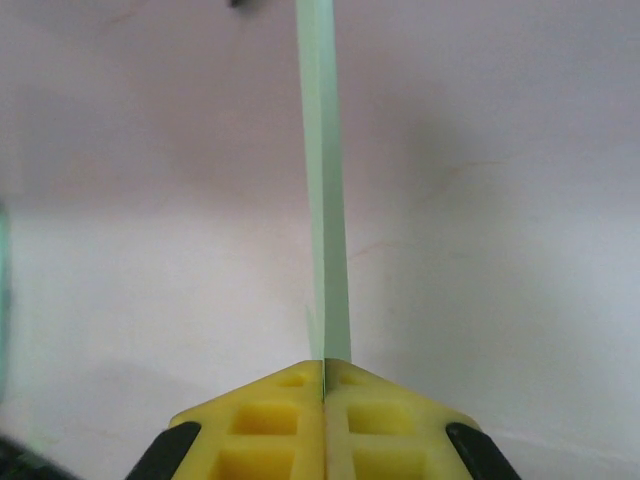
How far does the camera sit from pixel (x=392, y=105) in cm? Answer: 20.2 centimetres
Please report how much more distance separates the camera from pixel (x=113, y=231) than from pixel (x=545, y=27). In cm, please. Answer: 16.8 centimetres
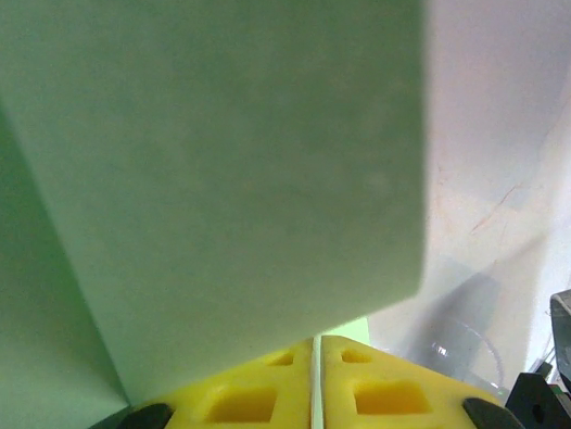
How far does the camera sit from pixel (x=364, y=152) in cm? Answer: 8.2 centimetres
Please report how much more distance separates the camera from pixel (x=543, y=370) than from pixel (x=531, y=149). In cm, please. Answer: 28.9 centimetres
